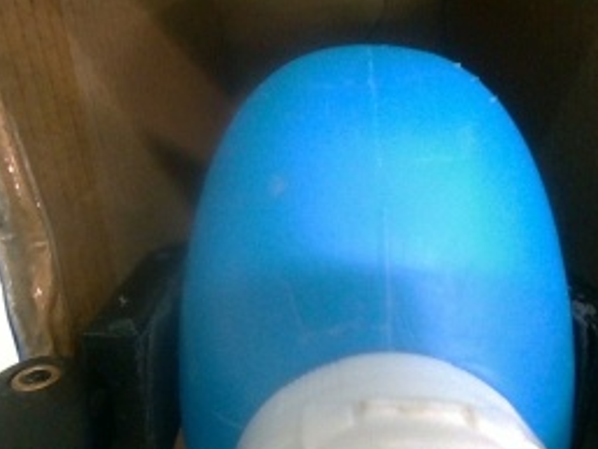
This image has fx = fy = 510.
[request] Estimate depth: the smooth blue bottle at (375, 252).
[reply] 2.5in
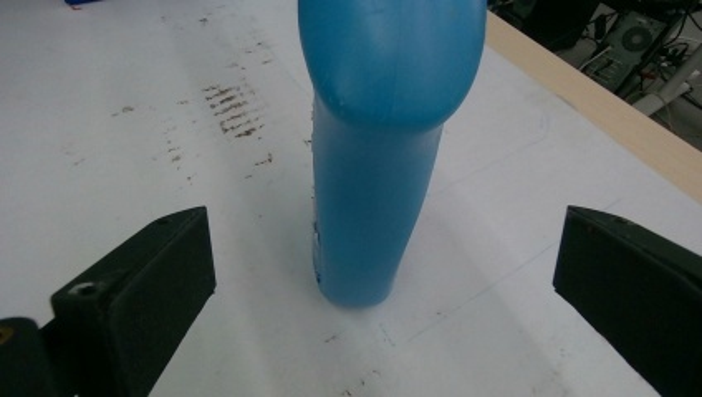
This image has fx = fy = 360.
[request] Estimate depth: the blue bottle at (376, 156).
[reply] 3.9in
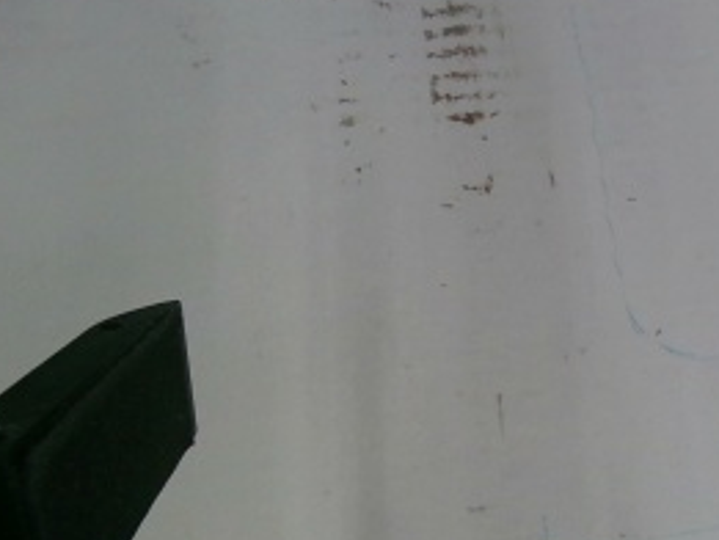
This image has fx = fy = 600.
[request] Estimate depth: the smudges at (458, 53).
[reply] 11.0in
